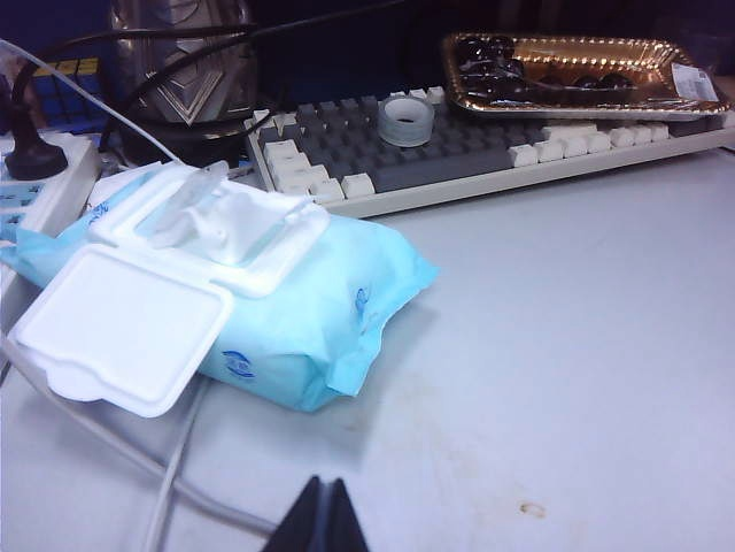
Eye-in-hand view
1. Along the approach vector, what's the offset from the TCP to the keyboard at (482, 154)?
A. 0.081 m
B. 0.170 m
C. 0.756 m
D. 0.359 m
D
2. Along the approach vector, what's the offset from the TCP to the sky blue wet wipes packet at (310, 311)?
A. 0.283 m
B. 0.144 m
B
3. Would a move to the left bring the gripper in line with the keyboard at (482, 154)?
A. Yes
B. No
B
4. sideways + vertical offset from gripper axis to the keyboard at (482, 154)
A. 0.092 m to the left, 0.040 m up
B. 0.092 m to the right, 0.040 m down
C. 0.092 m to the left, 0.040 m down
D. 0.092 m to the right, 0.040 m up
B
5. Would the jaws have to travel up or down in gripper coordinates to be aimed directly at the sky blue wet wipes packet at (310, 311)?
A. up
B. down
B
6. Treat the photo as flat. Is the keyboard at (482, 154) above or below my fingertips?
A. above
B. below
A
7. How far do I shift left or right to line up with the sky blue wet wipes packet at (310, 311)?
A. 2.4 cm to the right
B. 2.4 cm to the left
B
